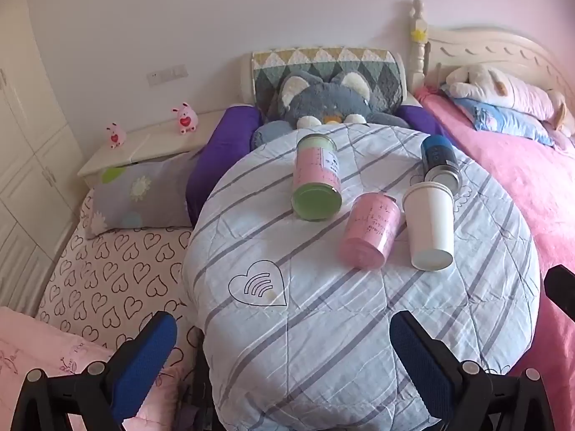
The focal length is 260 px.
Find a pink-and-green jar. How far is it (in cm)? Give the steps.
Location: (316, 181)
Opposite edges: (293, 177), (339, 177)
Size in the image = 339 − 293 = 46 px
True size ≈ 6.0 cm
Distance = focal length × true size ÷ size in the image = 260 × 6.0 ÷ 46 = 33.9 cm
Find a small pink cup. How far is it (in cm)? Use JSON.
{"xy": [368, 229], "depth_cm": 26.1}
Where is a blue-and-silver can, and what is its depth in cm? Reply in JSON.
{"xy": [439, 160], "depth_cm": 32.8}
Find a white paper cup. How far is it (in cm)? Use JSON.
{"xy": [429, 224], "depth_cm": 26.0}
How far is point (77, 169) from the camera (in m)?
1.431
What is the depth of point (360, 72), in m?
0.910
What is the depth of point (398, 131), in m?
0.495
